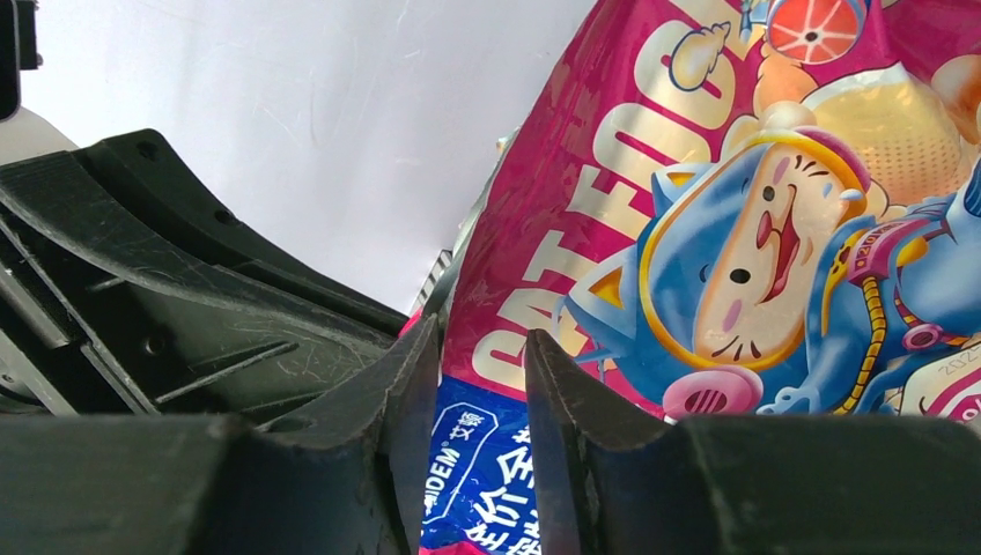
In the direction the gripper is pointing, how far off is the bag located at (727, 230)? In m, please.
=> 0.027 meters
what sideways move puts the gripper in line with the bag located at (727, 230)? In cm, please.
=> right: 7.4 centimeters
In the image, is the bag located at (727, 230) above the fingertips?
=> yes
